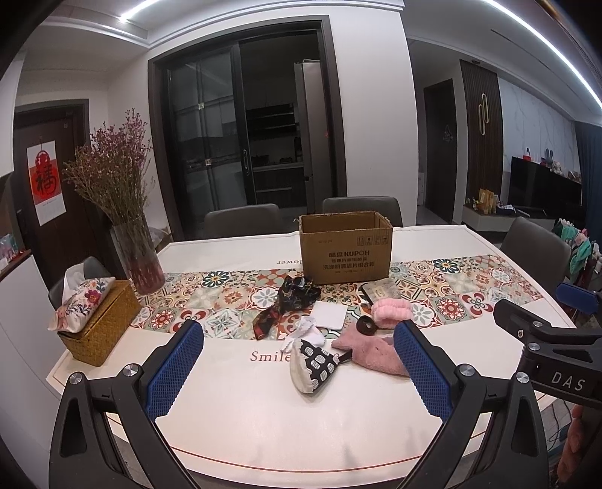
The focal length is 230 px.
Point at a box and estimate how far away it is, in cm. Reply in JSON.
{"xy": [348, 246], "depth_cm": 55.6}
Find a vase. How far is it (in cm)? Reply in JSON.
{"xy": [139, 255], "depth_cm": 60.2}
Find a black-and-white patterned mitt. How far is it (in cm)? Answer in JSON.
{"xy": [312, 365], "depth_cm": 33.7}
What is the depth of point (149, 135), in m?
1.497
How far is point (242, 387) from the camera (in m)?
0.355
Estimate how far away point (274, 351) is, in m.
0.428
